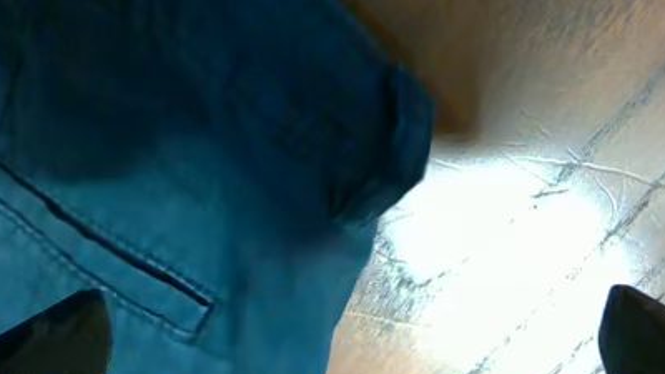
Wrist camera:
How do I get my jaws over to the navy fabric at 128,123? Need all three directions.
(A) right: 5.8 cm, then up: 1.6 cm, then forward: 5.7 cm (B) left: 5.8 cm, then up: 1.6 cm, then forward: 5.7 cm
(B)
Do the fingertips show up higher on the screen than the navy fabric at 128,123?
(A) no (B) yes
(A)
